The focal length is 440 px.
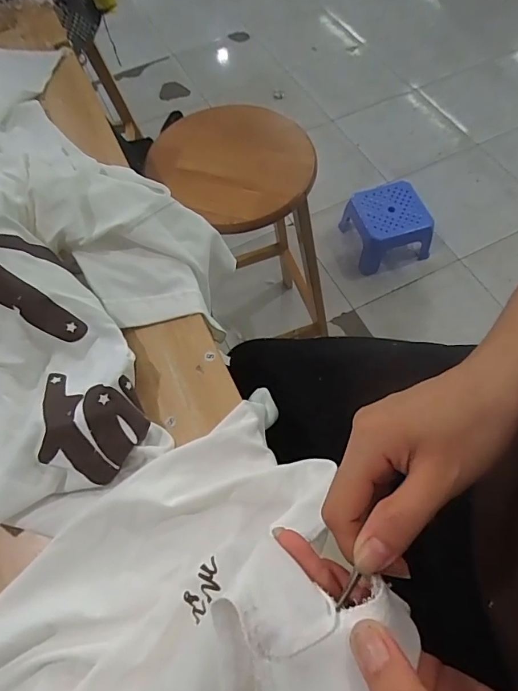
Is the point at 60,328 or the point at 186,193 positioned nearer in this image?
the point at 60,328

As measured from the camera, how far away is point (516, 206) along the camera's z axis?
1456mm

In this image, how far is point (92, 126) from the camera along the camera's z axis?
0.592 meters

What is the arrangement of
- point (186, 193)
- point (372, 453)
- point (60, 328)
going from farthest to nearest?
point (186, 193) > point (60, 328) > point (372, 453)

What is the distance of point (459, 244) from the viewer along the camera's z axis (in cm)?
140.9

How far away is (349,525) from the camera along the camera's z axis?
21.2cm

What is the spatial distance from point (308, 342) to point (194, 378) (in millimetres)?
196

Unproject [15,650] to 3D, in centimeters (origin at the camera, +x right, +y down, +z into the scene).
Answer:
(-18.2, 22.6, 34.4)

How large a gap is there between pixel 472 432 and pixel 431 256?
131.6 centimetres

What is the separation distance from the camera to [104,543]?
37.6cm

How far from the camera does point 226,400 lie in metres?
0.432

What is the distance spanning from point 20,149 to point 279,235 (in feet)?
2.225

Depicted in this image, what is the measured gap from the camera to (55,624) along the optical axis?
0.348 m

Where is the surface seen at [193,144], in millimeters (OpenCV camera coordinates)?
(-110, -338, 716)

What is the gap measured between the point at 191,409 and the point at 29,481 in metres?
0.147

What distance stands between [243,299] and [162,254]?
0.876 meters

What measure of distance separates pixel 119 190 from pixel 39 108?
0.890ft

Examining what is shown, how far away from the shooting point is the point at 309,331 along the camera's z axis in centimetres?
105.7

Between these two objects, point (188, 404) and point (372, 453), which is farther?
point (188, 404)

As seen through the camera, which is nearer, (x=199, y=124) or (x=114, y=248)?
(x=114, y=248)

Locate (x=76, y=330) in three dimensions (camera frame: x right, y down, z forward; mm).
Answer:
(-175, -16, 420)

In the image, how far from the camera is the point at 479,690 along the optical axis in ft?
0.668

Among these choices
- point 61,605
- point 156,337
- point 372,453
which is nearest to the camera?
point 372,453
